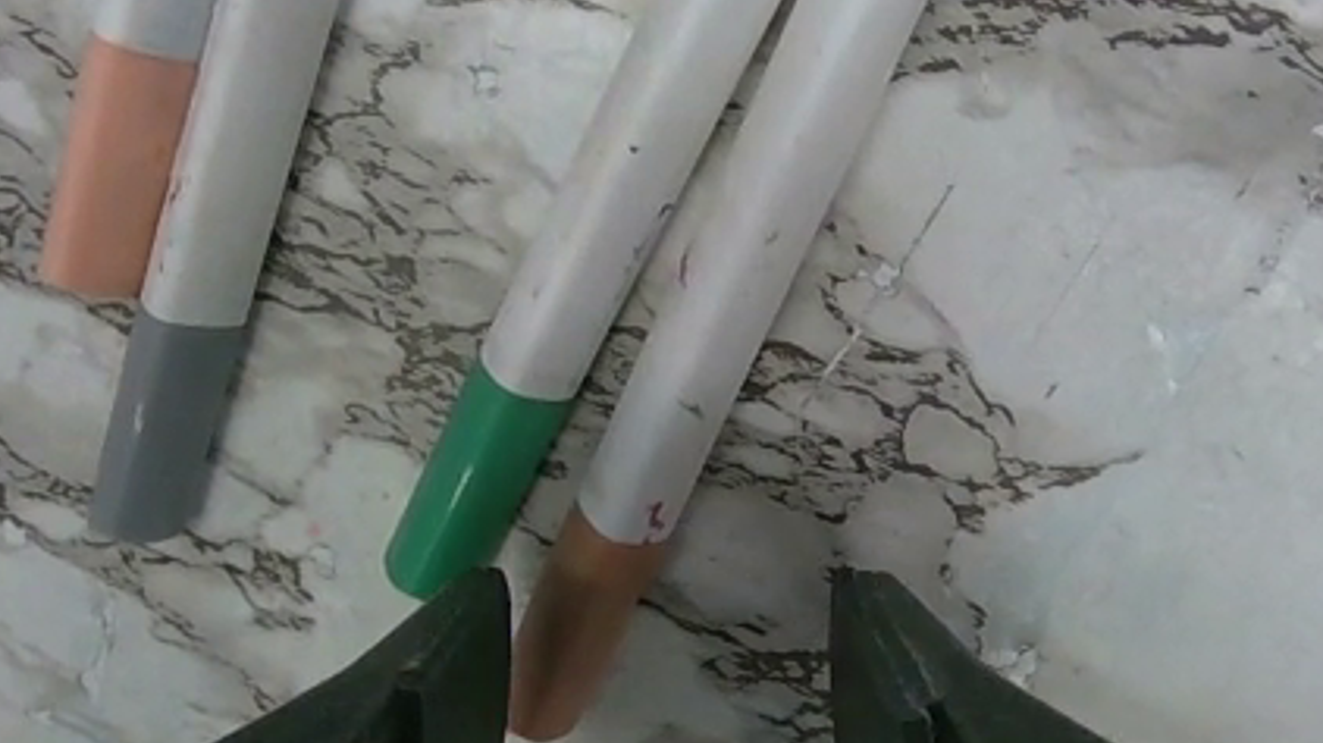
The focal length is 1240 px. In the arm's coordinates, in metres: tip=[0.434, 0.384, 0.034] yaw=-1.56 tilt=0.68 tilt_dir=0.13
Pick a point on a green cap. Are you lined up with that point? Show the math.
Green cap: at (503, 434)
Spot straight below the gripper: (680, 564)
Error right in the image ~ -0.020 m
Error up in the image ~ 0.019 m
Image right, in the arm's axes = (cos(yaw), sin(yaw)) = (cos(-1.56), sin(-1.56)) = (0.011, -1.000)
Image up, in the arm's axes = (-sin(yaw), cos(yaw)) = (1.000, 0.011)
Move = error right * image right + error up * image up = -0.020 * (0.011, -1.000) + 0.019 * (1.000, 0.011) = (0.019, 0.020) m
New position = tip + move = (0.434, 0.384) + (0.019, 0.020) = (0.453, 0.404) m
Length of the move = sqrt(0.019**2 + 0.020**2) = 0.028 m
Lined up (within 0.02 m)? 0.028 >= 0.02, so no
